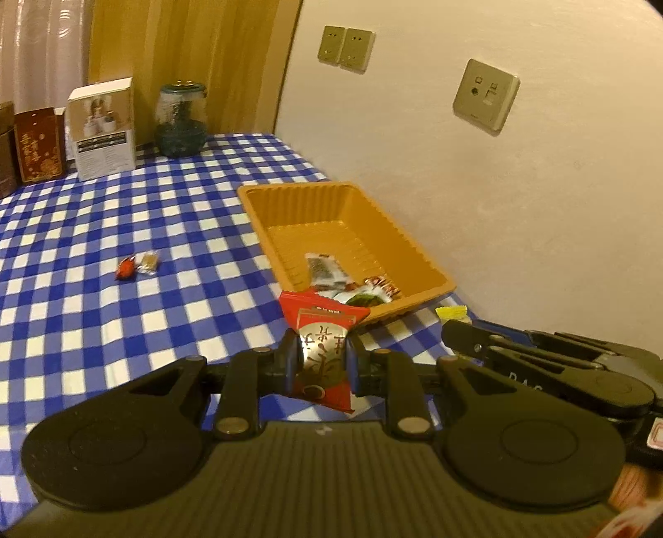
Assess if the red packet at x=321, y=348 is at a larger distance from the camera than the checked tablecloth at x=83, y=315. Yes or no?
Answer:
no
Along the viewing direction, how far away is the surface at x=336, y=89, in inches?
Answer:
22.8 inches
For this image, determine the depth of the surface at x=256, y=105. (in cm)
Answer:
74.2 centimetres
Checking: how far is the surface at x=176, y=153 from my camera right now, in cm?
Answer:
59.6 centimetres
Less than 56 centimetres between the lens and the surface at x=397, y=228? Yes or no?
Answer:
yes
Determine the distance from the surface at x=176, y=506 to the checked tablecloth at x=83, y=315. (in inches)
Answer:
14.2 inches
